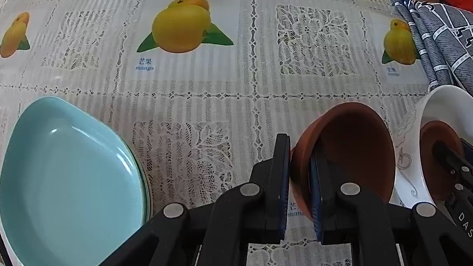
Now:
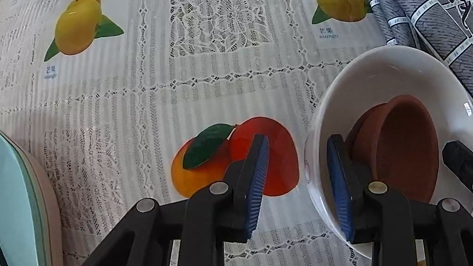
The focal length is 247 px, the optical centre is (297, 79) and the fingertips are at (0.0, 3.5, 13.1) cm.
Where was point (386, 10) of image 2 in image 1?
[433, 59]
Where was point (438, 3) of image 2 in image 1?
[470, 57]
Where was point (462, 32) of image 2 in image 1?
out of view
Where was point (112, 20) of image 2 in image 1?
[221, 30]
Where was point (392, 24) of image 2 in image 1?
[437, 70]
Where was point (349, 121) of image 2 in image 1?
[420, 141]
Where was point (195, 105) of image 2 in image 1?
[304, 114]
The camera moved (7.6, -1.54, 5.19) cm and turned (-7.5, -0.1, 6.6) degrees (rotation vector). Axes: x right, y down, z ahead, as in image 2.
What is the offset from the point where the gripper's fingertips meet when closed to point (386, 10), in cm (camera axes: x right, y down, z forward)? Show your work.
Match in image 1: (433, 59)
Lens distortion: too large to triangulate
Depth by eye ≈ 19.6 cm
Right of the camera ≈ 7.6 cm
Down from the camera ≈ -6.0 cm
From the fingertips = (right, down, depth) - fingertips = (7.6, -6.0, 19.6) - (0.0, 3.5, 13.1) = (7.6, -9.5, 6.5) cm
Between the fingers? no
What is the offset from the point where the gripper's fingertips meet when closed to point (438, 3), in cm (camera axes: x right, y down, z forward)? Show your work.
Match in image 1: (470, 57)
Lens distortion: too large to triangulate
Depth by eye ≈ 16.8 cm
Right of the camera ≈ 11.4 cm
Down from the camera ≈ -6.1 cm
From the fingertips = (right, down, depth) - fingertips = (11.4, -6.1, 16.8) - (0.0, 3.5, 13.1) = (11.4, -9.6, 3.7) cm
Between the fingers? no
